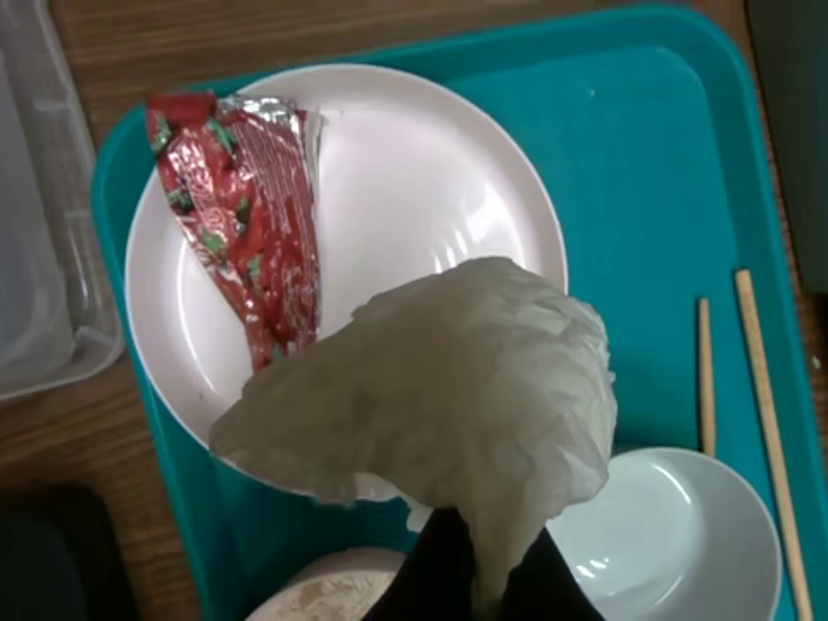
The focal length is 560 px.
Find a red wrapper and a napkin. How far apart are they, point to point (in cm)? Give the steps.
Red wrapper: at (249, 225), depth ≈ 22.5 cm
Napkin: at (449, 387), depth ≈ 10.0 cm
Gap in the image plane ≈ 10.1 cm
Depth gap = 22.5 - 10.0 = 12.5 cm
Total distance = √(gap in the image plane² + depth gap²) = √(10.1² + 12.5²) = 16.1 cm
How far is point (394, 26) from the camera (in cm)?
25.9
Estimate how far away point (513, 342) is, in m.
0.102
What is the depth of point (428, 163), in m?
0.254
